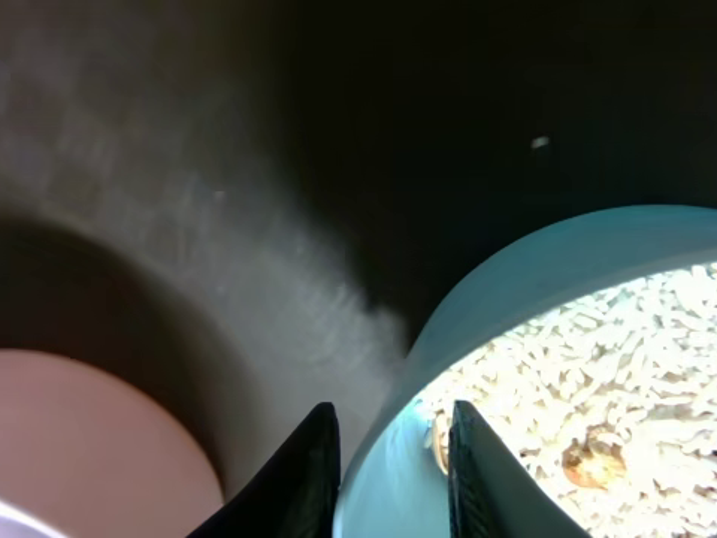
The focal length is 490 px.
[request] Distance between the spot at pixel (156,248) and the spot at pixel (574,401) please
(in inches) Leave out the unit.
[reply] 4
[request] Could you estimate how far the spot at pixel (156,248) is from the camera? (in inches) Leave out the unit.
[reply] 5
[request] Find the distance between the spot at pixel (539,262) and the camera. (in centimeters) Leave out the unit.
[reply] 10
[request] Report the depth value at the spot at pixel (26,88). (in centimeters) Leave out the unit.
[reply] 11
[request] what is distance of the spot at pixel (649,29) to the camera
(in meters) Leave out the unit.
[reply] 0.08
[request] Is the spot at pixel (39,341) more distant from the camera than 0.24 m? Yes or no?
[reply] No
